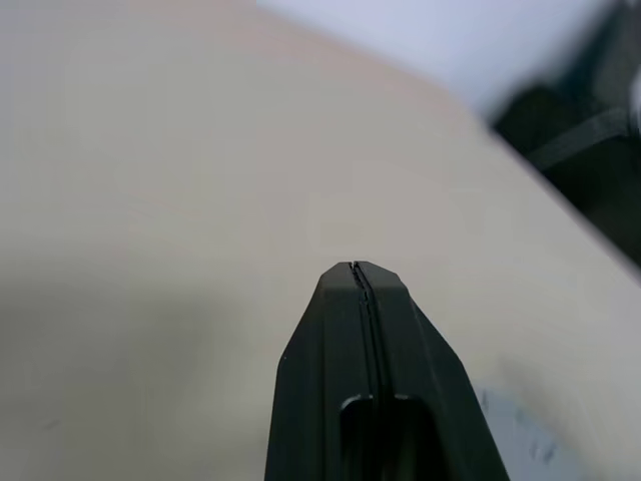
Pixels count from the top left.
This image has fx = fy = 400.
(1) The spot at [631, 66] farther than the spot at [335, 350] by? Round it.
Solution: 75 centimeters
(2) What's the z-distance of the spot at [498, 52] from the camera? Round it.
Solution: 83 centimeters
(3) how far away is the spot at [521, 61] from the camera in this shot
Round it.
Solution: 85 centimeters
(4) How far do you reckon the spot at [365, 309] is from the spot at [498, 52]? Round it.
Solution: 95 centimeters
